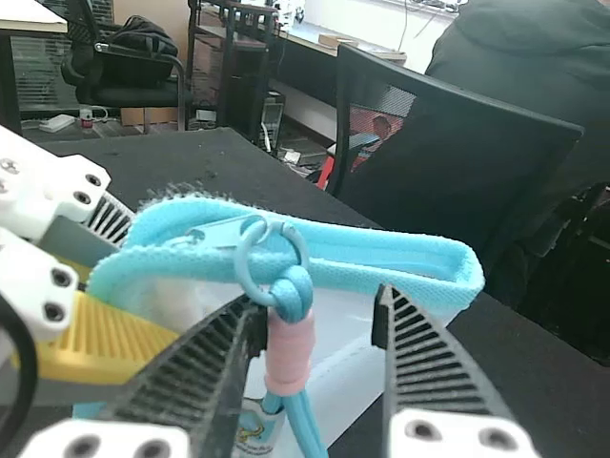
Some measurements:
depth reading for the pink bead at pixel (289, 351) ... 13.6 centimeters
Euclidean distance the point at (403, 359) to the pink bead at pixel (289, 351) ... 4.6 centimeters
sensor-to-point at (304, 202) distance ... 63.0 centimeters
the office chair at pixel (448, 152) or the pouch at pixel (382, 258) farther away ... the office chair
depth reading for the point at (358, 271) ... 16.0 centimeters
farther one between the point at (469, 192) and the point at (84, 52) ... the point at (84, 52)
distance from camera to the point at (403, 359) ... 10.0 centimeters
